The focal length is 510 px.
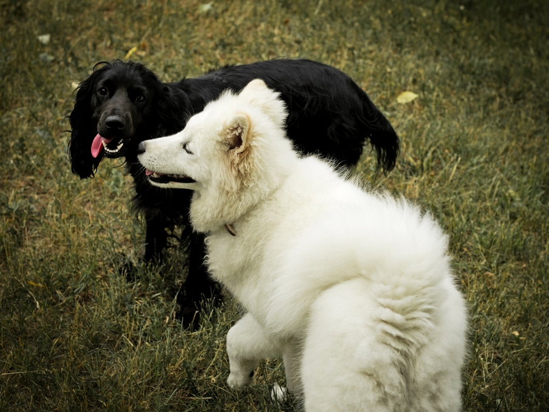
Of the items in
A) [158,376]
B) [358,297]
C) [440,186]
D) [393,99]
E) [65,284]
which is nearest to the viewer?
[358,297]

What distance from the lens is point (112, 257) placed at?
3889mm

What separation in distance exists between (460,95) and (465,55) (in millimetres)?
1061

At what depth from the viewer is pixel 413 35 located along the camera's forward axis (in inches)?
283

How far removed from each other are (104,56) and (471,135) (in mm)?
4501

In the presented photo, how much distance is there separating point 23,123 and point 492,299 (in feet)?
15.4

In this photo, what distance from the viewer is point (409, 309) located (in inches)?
76.4

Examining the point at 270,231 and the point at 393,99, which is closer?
the point at 270,231

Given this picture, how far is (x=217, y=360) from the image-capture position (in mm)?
3141

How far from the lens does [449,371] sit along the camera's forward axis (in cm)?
204

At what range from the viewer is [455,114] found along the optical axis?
5.99 metres

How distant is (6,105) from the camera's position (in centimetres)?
547

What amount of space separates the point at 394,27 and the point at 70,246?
18.0 ft

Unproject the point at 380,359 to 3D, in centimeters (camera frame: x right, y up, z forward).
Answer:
(40, -57, 190)

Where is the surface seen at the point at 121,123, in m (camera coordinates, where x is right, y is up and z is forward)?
(-0.92, 0.50, 3.08)

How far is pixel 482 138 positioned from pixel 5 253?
4.77 meters

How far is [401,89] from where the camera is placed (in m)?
6.12

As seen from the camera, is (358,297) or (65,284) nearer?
(358,297)

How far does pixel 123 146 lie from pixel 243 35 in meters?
4.07

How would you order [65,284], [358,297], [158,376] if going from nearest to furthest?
[358,297], [158,376], [65,284]

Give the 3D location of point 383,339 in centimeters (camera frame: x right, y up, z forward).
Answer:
(41, -50, 192)

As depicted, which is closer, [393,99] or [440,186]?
[440,186]

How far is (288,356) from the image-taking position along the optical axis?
262 centimetres
